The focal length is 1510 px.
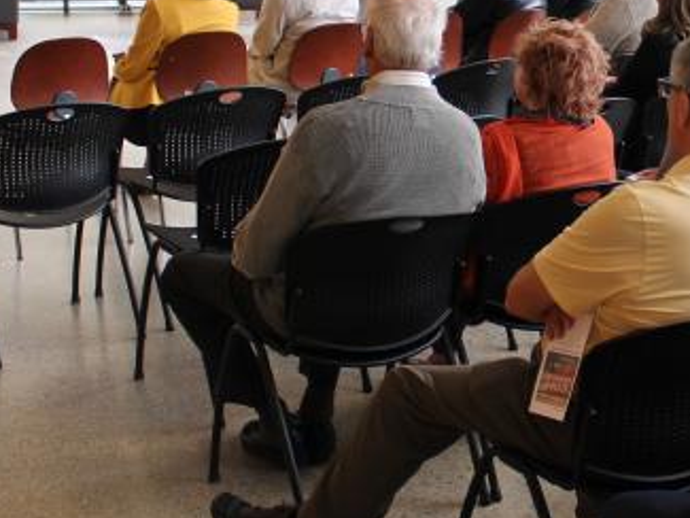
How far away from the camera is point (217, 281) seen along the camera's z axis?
12.6 ft

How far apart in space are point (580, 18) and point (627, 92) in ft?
5.05

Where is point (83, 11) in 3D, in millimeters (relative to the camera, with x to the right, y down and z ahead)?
(-2360, -2268, 14179)

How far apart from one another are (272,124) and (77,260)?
843 millimetres

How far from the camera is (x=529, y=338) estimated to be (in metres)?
5.08

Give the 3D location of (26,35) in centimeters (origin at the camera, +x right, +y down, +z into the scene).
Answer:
(-255, -182, 1265)

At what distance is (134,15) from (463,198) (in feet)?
35.5

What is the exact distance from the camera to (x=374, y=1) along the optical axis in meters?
3.70

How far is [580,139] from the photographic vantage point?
12.0ft

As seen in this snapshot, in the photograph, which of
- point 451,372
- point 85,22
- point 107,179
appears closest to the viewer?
point 451,372

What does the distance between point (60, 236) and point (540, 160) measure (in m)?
3.09

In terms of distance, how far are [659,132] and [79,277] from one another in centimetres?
210

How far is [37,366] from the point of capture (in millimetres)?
4752

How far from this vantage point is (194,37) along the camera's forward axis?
5.75 metres

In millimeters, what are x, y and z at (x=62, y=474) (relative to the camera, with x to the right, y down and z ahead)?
(-698, 538, 3957)

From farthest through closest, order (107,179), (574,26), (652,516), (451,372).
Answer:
(107,179) > (574,26) > (451,372) > (652,516)

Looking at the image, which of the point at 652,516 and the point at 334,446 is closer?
the point at 652,516

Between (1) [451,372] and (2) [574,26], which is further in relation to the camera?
(2) [574,26]

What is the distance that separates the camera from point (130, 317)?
526 centimetres

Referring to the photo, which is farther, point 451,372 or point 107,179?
point 107,179

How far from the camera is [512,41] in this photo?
7025 millimetres

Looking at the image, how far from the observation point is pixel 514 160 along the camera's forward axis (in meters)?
3.63

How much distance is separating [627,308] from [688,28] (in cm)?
266
